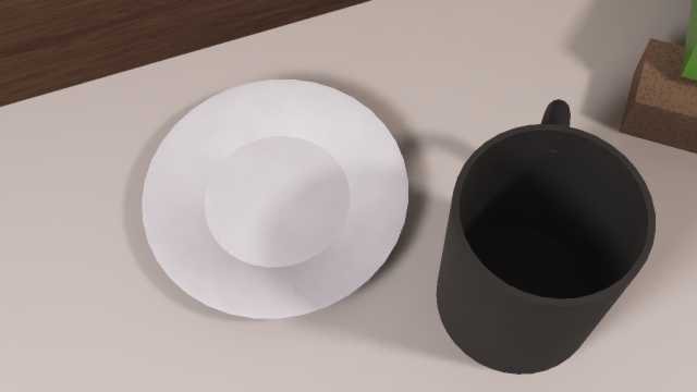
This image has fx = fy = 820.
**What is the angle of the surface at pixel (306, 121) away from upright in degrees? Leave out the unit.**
64

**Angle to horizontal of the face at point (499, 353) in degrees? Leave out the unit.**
90

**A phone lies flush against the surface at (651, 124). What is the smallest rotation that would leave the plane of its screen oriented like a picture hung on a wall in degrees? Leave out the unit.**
0

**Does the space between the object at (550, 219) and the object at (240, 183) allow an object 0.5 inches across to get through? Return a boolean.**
true

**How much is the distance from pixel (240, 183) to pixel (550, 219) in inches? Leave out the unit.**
6.8

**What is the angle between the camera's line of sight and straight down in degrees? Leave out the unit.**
26

